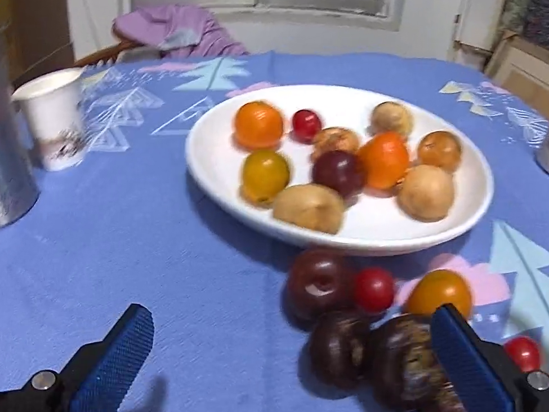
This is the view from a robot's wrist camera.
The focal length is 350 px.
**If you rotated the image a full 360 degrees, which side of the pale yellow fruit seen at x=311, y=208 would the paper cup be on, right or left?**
left

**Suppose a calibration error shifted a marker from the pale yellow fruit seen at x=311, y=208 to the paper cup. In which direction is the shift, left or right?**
left

